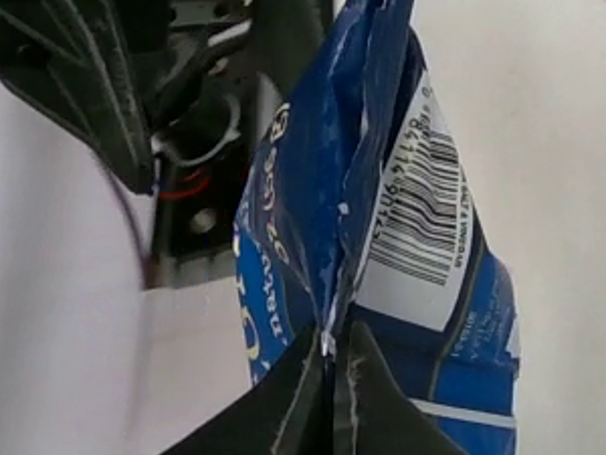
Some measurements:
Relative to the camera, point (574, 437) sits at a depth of 39.4 cm.
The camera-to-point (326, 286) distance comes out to 14.0 cm.
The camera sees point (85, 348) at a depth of 59.9 cm.
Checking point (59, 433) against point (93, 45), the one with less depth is point (93, 45).
